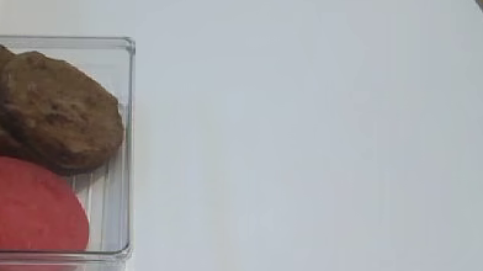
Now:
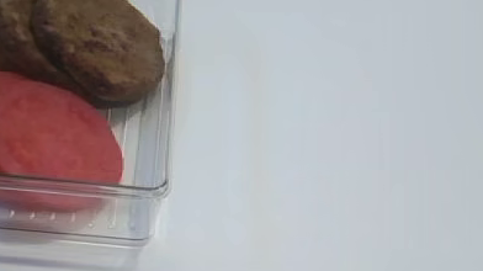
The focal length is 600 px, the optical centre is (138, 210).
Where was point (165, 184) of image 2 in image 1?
[128, 246]
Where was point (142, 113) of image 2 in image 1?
[105, 178]
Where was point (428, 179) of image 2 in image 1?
[379, 220]
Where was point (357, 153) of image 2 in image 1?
[311, 200]
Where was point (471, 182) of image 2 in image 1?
[420, 220]
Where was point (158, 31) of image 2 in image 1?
[115, 99]
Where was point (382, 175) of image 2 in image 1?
[336, 219]
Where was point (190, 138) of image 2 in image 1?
[152, 198]
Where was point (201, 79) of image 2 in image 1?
[160, 140]
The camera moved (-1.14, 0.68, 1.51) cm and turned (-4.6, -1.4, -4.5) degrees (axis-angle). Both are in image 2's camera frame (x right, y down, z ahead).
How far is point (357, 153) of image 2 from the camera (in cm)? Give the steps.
In image 1: (311, 200)
Lens distortion: small
With the camera's turn undone = (311, 200) rotated by (4.6, 1.4, 4.5) degrees = (330, 166)
Shift in x = 330 - 357 = -27 px
Pixels from centre = 330 - 138 = 192 px
Depth = (focal length * move right - pixels from centre * move ahead) / shift = (600 * (-1.14) - 192 * 1.51) / (-27) = (-684 - 289.92) / (-27) = -973.92 / (-27) = 36.1 cm
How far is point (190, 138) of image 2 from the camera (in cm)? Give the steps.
In image 1: (152, 198)
Lens distortion: small
With the camera's turn undone = (152, 198) rotated by (4.6, 1.4, 4.5) degrees = (170, 151)
Shift in x = 170 - 190 = -20 px
Pixels from centre = 170 - 138 = 32 px
Depth = (focal length * move right - pixels from centre * move ahead) / shift = (600 * (-1.14) - 32 * 1.51) / (-20) = (-684 - 48.32) / (-20) = -732.32 / (-20) = 36.6 cm
